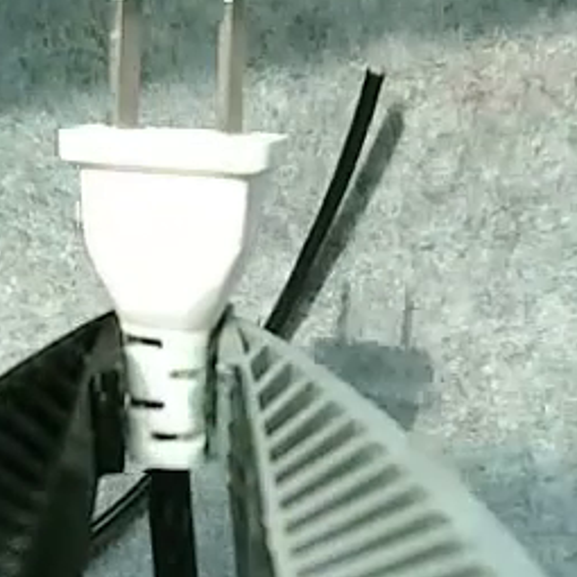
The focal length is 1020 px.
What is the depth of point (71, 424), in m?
0.113
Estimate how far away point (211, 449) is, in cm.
13.1
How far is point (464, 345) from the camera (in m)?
0.201
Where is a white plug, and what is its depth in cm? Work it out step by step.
Location: (170, 202)
Edges: (79, 203), (249, 244)
Span in the image = √((249 - 79)² + (244 - 203)²) = 175 px
Physical span ≈ 2.2 cm
Distance = focal length × physical span / span in the image = 1020 × 2.2 / 175 = 12.8 cm
